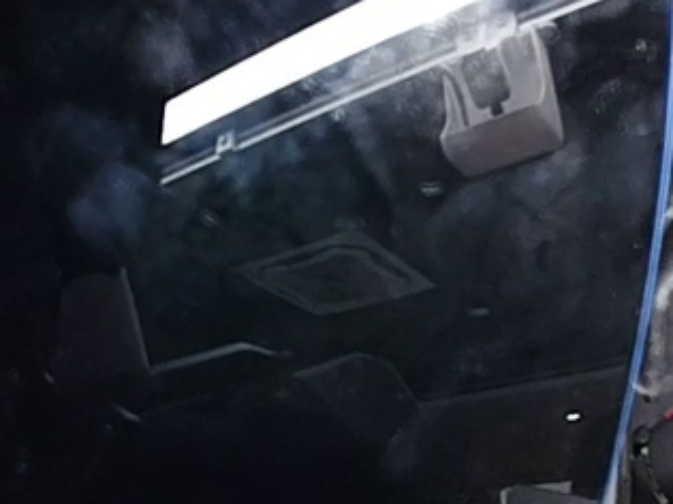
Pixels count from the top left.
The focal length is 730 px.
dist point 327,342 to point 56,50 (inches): 1
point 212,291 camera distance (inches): 2
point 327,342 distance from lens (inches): 2
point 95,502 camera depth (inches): 2
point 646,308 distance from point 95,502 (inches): 2
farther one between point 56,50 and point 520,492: point 520,492
